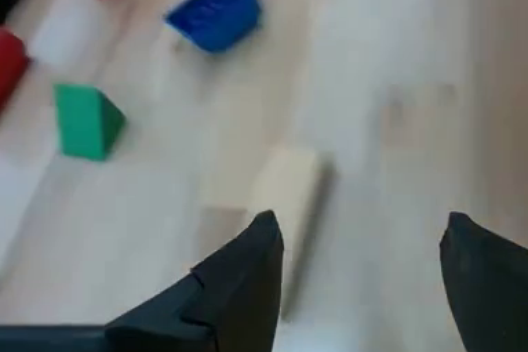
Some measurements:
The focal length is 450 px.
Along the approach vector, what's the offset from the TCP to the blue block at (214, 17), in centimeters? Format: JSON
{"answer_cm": 16.8}
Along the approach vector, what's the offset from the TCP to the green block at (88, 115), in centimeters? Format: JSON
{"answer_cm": 13.0}
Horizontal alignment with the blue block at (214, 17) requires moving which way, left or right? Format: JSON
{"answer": "left"}
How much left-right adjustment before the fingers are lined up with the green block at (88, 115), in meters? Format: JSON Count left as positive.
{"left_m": 0.131}
